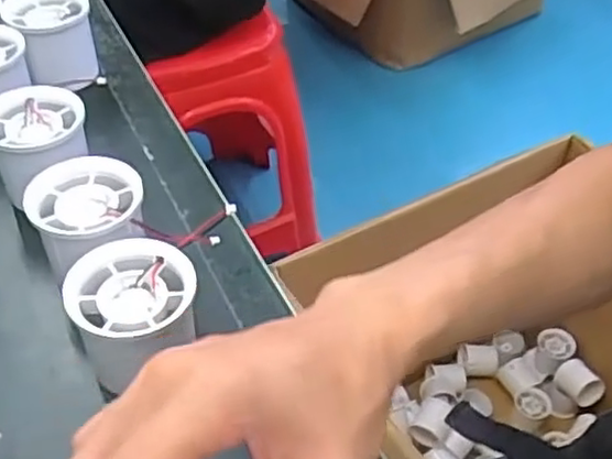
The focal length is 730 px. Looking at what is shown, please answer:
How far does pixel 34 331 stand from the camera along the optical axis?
0.367 metres

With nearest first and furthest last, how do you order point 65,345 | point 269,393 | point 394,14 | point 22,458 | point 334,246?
1. point 269,393
2. point 22,458
3. point 65,345
4. point 334,246
5. point 394,14

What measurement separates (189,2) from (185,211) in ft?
2.113

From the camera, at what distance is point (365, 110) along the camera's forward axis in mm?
1876

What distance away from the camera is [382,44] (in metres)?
1.843

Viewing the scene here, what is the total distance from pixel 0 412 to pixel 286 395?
18.1 centimetres

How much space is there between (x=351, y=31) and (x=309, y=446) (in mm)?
1679

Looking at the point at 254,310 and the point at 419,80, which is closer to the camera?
the point at 254,310

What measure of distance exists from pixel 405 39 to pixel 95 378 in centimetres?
167.1

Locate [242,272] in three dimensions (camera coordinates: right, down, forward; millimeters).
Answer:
(-34, 24, 395)

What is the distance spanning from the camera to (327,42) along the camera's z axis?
1.924 m

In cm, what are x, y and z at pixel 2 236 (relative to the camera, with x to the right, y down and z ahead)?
(-17.5, 0.4, 41.9)

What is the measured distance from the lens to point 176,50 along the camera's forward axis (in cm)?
106.2

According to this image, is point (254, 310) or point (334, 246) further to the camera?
point (334, 246)

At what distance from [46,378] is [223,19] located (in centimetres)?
79.9

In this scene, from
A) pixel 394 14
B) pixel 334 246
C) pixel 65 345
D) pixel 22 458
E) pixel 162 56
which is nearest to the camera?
pixel 22 458

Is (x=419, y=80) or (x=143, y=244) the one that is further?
(x=419, y=80)

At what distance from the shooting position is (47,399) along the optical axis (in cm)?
33.7

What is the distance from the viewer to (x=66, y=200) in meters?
0.372

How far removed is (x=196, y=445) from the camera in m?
0.196

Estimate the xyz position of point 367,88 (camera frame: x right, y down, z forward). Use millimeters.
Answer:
(156, -358, 1880)

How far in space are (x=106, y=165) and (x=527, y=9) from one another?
201.1cm

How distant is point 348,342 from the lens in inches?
9.82
